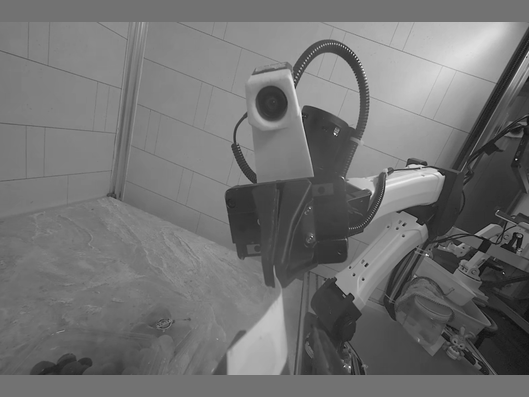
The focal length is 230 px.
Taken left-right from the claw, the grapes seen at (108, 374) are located 18.8 centimeters left.
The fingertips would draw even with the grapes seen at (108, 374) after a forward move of 7.9 centimeters.
